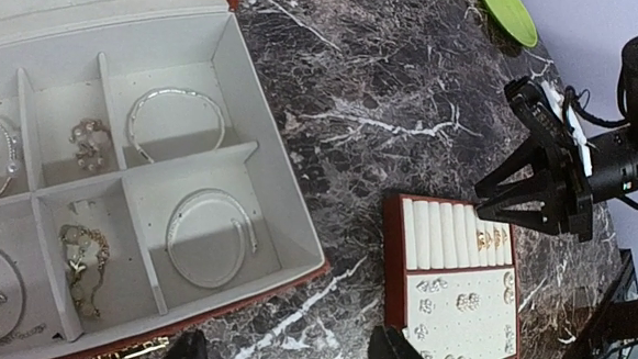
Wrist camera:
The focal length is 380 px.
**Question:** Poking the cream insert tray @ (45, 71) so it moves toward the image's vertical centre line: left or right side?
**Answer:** Left

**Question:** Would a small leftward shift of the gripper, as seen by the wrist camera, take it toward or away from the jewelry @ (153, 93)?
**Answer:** Toward

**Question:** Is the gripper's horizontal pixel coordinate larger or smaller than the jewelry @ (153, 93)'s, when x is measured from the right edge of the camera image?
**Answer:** Smaller

